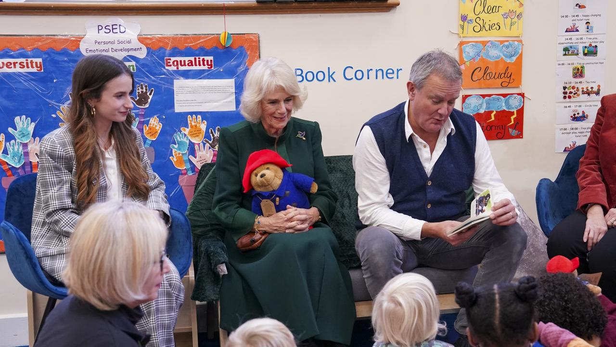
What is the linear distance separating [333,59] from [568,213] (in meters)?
1.73

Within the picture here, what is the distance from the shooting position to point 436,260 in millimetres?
2846

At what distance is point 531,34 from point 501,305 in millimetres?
2706

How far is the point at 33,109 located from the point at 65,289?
4.43 ft

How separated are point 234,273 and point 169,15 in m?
1.69

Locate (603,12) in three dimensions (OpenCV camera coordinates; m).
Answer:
(2.03, -1.10, 3.87)

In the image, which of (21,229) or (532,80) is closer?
(21,229)

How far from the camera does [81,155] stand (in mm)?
2646

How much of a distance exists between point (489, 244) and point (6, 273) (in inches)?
112

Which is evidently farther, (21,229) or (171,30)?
(171,30)

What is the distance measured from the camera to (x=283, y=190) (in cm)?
283

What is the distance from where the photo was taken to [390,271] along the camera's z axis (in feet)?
8.59

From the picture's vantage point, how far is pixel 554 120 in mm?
3945

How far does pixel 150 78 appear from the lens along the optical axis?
3.47m

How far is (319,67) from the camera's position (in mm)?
3633

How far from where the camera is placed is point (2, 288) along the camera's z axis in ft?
11.4

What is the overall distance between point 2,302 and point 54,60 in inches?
59.9

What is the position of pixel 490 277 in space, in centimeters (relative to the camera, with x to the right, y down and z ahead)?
(88, 50, 272)

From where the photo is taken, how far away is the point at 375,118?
2.95 metres

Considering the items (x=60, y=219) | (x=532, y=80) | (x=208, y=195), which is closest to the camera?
(x=60, y=219)

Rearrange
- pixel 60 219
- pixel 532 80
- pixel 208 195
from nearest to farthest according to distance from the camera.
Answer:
1. pixel 60 219
2. pixel 208 195
3. pixel 532 80

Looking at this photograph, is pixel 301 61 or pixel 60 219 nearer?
pixel 60 219

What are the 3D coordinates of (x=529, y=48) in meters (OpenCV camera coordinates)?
(1.51, -0.85, 3.85)
